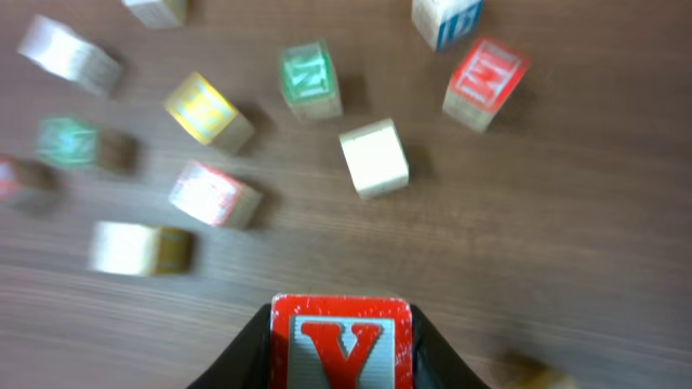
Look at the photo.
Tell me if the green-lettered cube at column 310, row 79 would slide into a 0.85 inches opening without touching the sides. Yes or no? No.
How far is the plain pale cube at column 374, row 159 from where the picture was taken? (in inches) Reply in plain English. The plain pale cube at column 374, row 159 is at a depth of 7.7 inches.
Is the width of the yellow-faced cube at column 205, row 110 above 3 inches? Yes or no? No.
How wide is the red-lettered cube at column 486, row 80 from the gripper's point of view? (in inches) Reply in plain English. Measured across, the red-lettered cube at column 486, row 80 comes to 1.3 inches.
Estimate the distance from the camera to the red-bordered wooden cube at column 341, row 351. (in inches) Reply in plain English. In this image, the depth of the red-bordered wooden cube at column 341, row 351 is roughly 3.0 inches.
